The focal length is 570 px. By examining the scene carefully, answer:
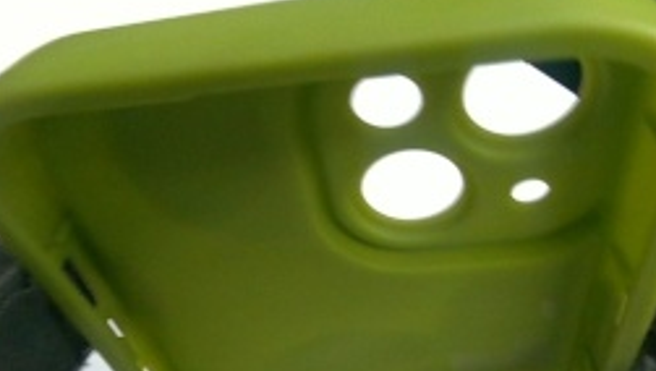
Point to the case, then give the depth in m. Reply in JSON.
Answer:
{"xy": [351, 309], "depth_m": 0.083}

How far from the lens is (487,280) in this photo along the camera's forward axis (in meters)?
0.079

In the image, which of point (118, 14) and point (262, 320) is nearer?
point (262, 320)

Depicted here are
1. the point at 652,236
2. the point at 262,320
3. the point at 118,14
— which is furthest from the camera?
the point at 118,14

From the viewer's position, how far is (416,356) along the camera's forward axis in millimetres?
90

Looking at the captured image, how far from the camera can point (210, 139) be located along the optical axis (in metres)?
0.064

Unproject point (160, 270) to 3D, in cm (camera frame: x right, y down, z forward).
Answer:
(-2.3, 1.2, 7.7)

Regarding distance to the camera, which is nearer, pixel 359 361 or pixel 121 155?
pixel 121 155

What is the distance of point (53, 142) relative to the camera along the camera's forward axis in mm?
64

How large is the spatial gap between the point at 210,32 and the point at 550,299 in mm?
60

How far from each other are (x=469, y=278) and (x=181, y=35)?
1.96 inches

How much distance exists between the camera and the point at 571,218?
7.4 centimetres

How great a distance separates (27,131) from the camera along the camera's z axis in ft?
0.205

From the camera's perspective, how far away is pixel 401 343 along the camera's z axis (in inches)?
3.45

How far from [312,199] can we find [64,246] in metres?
0.032

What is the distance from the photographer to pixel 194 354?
0.089m

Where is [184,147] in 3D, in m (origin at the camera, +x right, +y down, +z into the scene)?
(-0.017, -0.004, 0.065)
